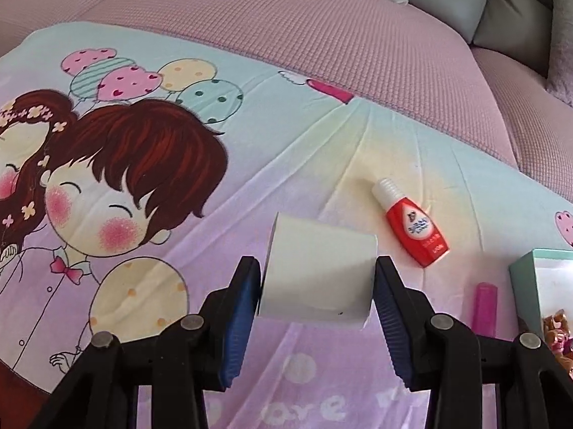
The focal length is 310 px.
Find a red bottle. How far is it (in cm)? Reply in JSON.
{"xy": [416, 231], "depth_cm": 20.8}
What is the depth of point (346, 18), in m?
0.44
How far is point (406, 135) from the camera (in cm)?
29.4
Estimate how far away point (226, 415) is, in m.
0.12
